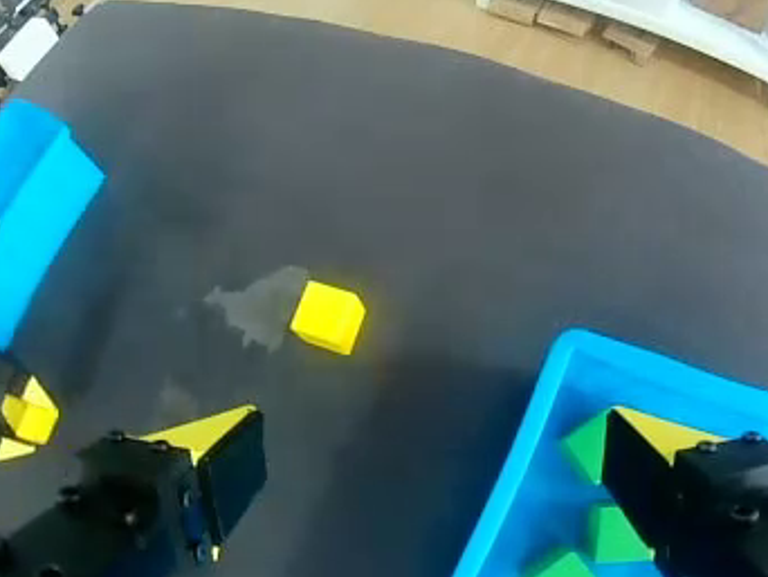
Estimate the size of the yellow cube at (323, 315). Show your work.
True size ≈ 3.7 cm
Opposite edges: (296, 306), (358, 327)
Size in pixels = sqrt((358 - 296)^2 + (327 - 306)^2) = 65 px
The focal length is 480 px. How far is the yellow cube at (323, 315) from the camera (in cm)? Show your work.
Depth = focal length * true size / size in pixels = 480 * 3.7 / 65 = 27.3 cm
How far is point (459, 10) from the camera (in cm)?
148.1
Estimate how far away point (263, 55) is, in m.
0.397
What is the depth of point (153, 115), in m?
0.374
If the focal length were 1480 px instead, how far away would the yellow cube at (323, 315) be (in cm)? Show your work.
Depth = focal length * true size / size in pixels = 1480 * 3.7 / 65 = 84.2 cm
